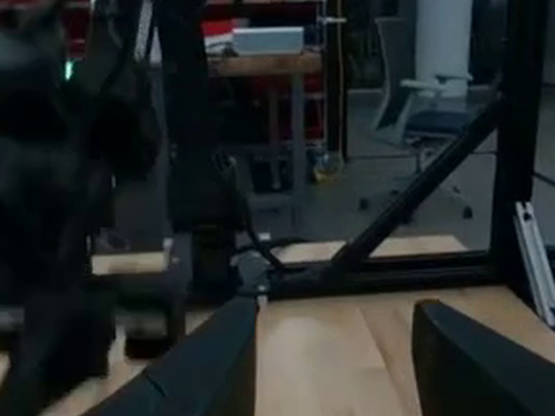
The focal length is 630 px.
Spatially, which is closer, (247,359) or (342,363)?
(247,359)

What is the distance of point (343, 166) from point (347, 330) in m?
3.786

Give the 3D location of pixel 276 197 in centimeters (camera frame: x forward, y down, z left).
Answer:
(356.6, -5.9, 0.5)

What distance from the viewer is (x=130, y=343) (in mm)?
331

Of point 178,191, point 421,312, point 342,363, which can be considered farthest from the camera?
point 178,191

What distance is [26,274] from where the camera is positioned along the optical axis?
31.0 cm

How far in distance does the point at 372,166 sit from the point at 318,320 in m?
3.784

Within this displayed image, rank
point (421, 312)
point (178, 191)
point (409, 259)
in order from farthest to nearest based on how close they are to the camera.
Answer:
point (409, 259) → point (178, 191) → point (421, 312)

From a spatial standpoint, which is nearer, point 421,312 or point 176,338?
point 421,312

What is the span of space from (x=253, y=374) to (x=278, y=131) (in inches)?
136.51

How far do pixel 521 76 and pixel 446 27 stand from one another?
13.340 feet

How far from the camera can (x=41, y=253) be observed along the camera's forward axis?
12.30 inches

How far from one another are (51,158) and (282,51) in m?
2.741

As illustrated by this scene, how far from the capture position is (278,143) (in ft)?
11.596

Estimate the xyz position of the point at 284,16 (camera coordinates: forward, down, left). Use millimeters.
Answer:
(4104, -1248, -45)

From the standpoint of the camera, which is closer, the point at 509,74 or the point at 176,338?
the point at 176,338

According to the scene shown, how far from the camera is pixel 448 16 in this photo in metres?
4.498

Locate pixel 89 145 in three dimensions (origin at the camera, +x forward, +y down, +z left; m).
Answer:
(0.380, -0.038, 0.113)

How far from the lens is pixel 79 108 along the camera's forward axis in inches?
14.15

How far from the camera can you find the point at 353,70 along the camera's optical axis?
4.731 m

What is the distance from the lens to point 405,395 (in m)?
0.566

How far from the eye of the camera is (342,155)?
173.92 inches
